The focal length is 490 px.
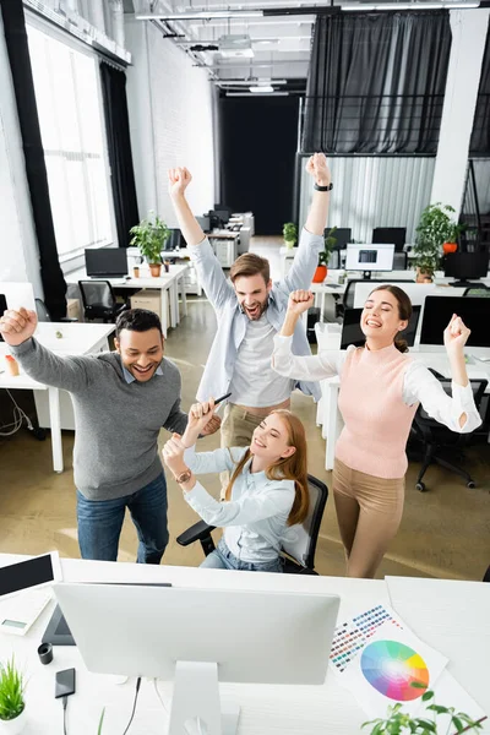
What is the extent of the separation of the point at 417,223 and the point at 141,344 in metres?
9.16

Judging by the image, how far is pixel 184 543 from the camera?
2.03m

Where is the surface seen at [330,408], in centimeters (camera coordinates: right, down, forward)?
(63, 30, 366)

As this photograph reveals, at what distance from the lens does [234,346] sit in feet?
7.51

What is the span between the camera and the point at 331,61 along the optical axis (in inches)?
338

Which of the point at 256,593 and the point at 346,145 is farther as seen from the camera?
the point at 346,145

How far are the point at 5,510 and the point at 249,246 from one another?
11.3m

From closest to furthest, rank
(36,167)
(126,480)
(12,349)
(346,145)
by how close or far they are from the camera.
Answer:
(12,349) → (126,480) → (36,167) → (346,145)

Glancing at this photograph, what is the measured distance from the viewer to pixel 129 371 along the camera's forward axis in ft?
6.16

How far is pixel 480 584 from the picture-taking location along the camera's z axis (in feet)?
5.73

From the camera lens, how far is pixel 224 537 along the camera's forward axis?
2.01 m

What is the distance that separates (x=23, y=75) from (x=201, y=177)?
27.0ft

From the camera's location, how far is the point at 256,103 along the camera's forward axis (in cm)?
1535

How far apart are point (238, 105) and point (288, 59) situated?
3111 millimetres

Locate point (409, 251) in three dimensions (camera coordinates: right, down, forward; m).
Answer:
(2.86, -2.01, 8.55)

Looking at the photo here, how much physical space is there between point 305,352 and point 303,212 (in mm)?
7984

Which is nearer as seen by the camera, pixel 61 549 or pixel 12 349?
pixel 12 349

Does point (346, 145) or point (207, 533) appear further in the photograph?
point (346, 145)

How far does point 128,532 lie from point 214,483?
0.76 meters

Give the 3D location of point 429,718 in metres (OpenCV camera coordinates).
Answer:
(0.48, 0.92, 1.30)

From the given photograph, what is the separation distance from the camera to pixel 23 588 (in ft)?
5.54

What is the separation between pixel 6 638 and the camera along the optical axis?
1.52 metres

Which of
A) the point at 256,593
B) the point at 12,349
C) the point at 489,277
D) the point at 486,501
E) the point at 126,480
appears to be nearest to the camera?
the point at 256,593
